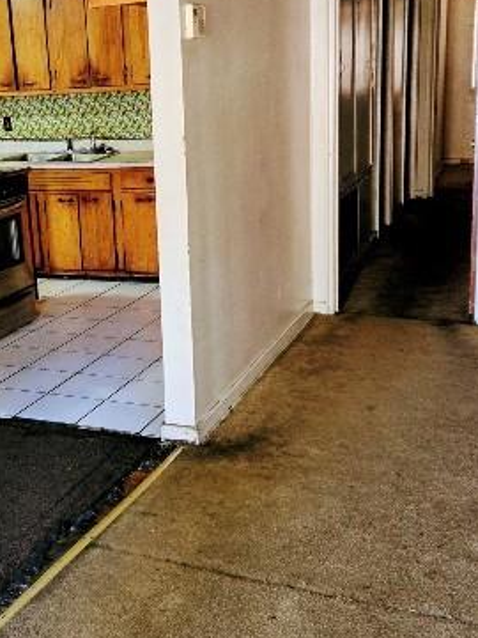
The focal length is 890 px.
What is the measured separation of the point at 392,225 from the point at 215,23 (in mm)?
4711

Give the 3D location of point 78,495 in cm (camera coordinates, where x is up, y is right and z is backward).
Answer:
(-64, -59, -322)

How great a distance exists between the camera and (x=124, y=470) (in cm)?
342

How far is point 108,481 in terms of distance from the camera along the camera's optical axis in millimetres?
3331

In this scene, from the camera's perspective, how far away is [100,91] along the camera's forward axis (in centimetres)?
654

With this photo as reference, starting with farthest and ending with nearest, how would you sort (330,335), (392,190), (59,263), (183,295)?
1. (392,190)
2. (59,263)
3. (330,335)
4. (183,295)

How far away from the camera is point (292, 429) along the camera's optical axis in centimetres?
377

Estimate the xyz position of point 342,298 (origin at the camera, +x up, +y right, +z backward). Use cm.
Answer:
(13, 63, -567)

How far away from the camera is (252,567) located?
278 centimetres

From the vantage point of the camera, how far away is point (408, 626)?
8.25ft

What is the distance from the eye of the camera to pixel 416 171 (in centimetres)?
930

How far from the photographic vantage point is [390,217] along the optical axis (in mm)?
8034

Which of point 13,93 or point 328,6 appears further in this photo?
point 13,93

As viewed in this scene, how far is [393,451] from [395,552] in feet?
2.44

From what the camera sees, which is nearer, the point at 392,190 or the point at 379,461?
the point at 379,461

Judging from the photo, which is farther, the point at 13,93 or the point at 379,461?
the point at 13,93

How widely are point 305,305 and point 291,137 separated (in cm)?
101

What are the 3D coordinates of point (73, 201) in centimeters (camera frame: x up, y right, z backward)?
(83, -117, -618)

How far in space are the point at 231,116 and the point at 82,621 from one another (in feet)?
7.06

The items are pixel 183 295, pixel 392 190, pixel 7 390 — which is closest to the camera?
pixel 183 295

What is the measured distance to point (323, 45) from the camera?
505 cm

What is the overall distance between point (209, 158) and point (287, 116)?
49.5 inches

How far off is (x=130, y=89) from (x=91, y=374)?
277 centimetres
